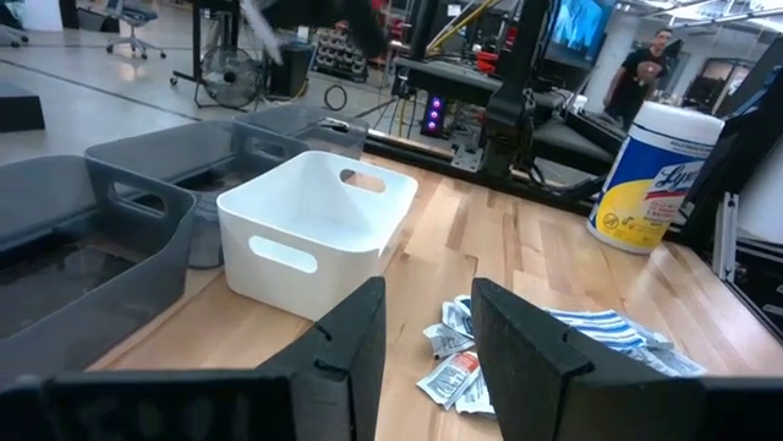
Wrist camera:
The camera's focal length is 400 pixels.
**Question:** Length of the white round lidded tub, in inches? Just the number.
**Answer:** 8.1

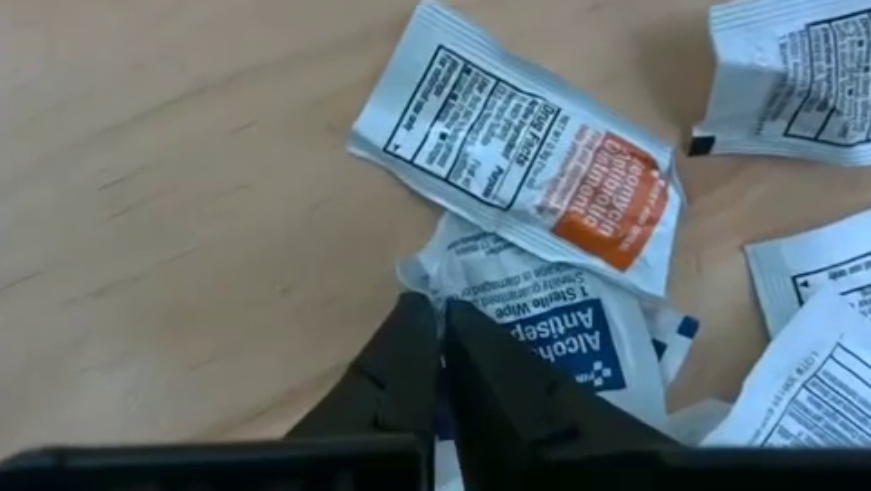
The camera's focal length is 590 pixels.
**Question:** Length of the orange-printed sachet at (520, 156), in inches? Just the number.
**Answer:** 2.3

